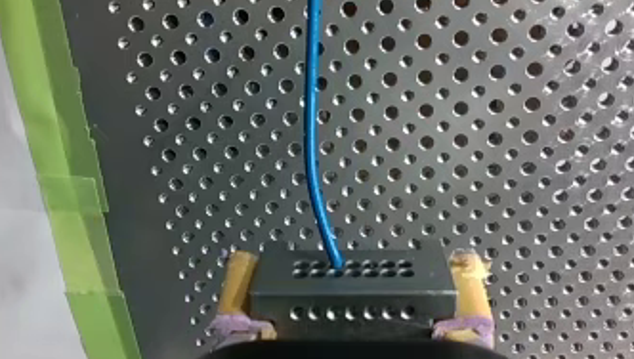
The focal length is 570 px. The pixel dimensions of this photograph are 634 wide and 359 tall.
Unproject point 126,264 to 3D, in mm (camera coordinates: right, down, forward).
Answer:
(-126, 57, 389)

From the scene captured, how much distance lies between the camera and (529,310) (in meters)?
0.382

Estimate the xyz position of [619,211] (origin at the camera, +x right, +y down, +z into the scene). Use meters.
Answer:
(0.180, 0.019, 0.334)

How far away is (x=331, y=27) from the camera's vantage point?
1.017ft

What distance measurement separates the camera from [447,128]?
323 mm

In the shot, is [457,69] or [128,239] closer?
[457,69]

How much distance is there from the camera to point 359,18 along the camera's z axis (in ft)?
0.985

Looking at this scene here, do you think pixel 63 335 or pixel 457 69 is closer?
pixel 457 69

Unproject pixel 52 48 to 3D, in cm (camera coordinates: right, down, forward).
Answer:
(-14.7, -7.3, 33.1)

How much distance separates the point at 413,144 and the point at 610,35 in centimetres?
11.5

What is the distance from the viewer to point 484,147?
326 mm

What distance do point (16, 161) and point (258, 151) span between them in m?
0.153

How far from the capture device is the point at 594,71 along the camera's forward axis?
0.972 feet

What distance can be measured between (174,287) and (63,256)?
75 millimetres

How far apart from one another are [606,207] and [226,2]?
0.810ft

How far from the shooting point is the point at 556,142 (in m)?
0.316

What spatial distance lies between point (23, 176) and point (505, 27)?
0.301 meters

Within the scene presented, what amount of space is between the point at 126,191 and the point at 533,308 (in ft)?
0.905

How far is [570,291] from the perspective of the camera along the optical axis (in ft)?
1.221

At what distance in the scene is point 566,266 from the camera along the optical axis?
1.180 ft
